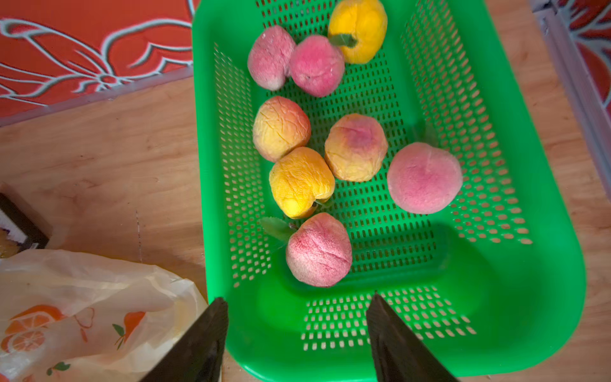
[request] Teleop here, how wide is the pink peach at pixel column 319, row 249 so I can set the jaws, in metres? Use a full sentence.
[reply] The pink peach at pixel column 319, row 249 is roughly 0.064 metres across.
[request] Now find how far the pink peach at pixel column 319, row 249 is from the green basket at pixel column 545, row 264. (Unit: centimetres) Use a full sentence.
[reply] The vector from the green basket at pixel column 545, row 264 to the pink peach at pixel column 319, row 249 has a length of 15.9 centimetres.
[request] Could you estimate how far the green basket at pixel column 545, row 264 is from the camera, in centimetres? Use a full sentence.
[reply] Measured from the camera, the green basket at pixel column 545, row 264 is 14.8 centimetres away.
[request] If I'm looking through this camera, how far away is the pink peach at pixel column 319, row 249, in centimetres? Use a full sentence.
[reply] Relative to the camera, the pink peach at pixel column 319, row 249 sits at a depth of 19.5 centimetres.
